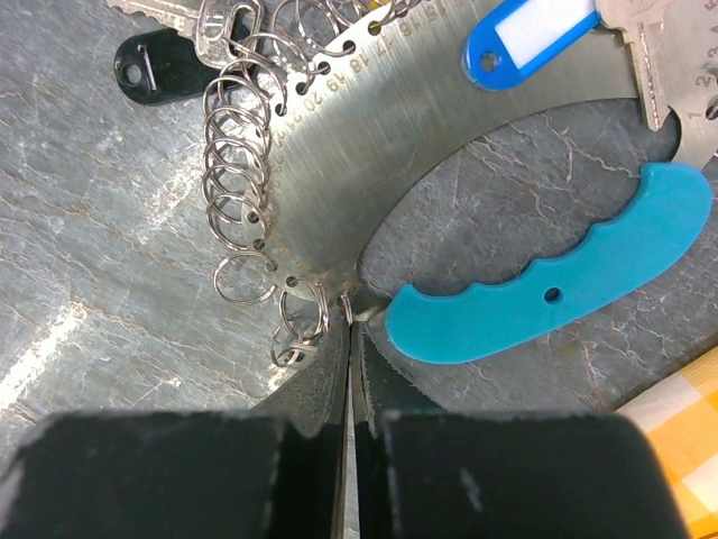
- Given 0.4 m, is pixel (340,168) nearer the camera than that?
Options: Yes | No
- Yes
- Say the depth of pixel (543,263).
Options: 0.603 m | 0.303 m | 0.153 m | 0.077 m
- 0.153 m
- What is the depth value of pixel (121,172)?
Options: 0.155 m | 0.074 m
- 0.155 m
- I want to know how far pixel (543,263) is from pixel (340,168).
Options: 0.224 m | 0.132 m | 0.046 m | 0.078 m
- 0.078 m
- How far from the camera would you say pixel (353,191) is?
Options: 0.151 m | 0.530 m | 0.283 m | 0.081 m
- 0.151 m
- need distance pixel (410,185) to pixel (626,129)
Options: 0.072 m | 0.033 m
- 0.072 m
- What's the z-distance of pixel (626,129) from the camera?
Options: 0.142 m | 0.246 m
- 0.142 m
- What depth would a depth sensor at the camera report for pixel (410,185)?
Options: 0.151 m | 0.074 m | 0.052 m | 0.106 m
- 0.151 m
